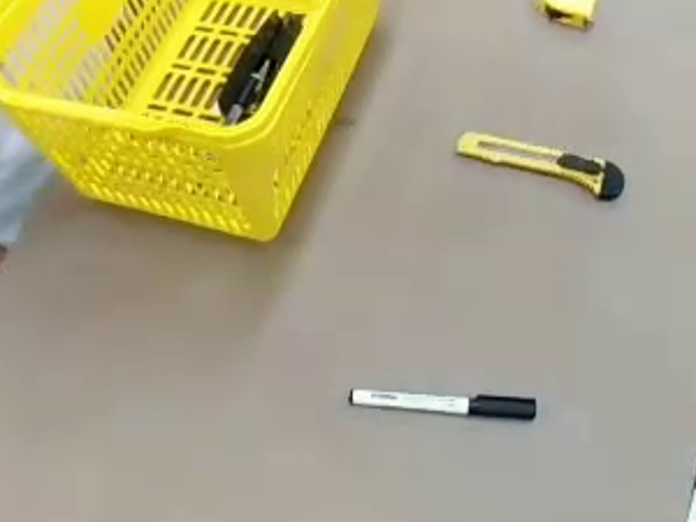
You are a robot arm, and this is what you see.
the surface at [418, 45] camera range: 78.8 centimetres
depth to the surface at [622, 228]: 67.2 centimetres
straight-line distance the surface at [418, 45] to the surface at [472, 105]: 9.1 centimetres
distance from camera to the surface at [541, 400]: 60.2 centimetres
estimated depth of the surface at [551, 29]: 79.1 centimetres
